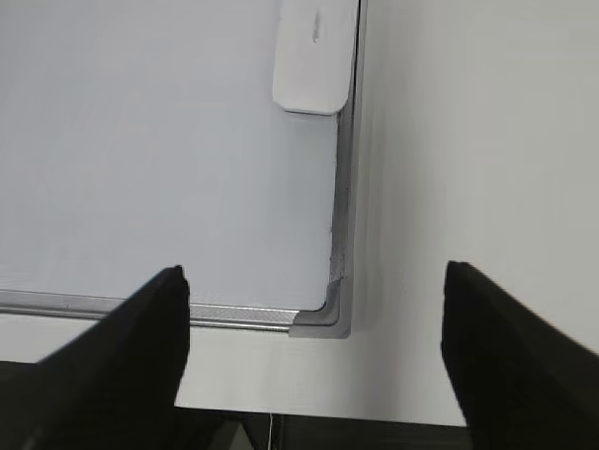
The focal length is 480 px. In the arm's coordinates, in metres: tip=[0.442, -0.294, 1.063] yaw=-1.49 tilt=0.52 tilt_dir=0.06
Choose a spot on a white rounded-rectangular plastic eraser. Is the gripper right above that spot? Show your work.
White rounded-rectangular plastic eraser: pixel (319, 4)
Where the gripper would land: (302, 257)
Offset right in the image: about 0.015 m
Offset up in the image: about 0.217 m
Image right, in the arm's axes = (cos(yaw), sin(yaw)) = (cos(-1.49), sin(-1.49)) = (0.081, -0.997)
Image up, in the arm's axes = (-sin(yaw), cos(yaw)) = (0.997, 0.081)
Move = offset right * image right + offset up * image up = 0.015 * (0.081, -0.997) + 0.217 * (0.997, 0.081) = (0.218, 0.003) m
Target = tip + move = (0.442, -0.294) + (0.218, 0.003) = (0.660, -0.291) m
Length of the move = sqrt(0.218^2 + 0.003^2) = 0.218 m
Lined up (within 0.02 m)? 0.218 >= 0.02, so no
